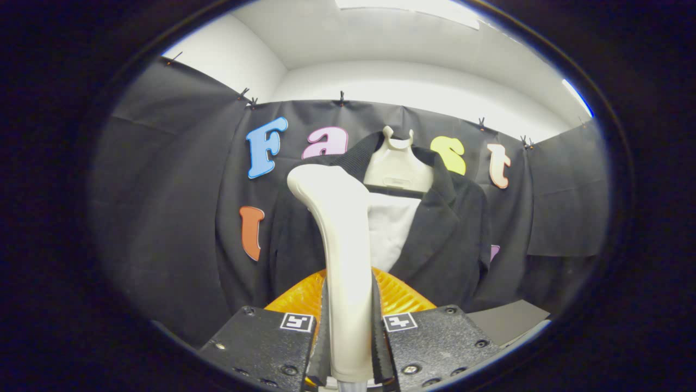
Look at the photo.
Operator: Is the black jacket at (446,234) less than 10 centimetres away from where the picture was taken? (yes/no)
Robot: No.
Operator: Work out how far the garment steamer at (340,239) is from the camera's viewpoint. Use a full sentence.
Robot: Measured from the camera, the garment steamer at (340,239) is 11.8 centimetres away.
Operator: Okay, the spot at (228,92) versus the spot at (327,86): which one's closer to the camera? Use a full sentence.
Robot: From the camera's viewpoint, the closer of the spot at (228,92) and the spot at (327,86) is the spot at (228,92).
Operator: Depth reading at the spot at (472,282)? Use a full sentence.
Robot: Looking through the camera, the spot at (472,282) is about 23.1 centimetres away.
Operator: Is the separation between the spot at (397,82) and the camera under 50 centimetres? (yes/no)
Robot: No.
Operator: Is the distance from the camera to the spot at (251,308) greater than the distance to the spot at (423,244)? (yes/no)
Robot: No.
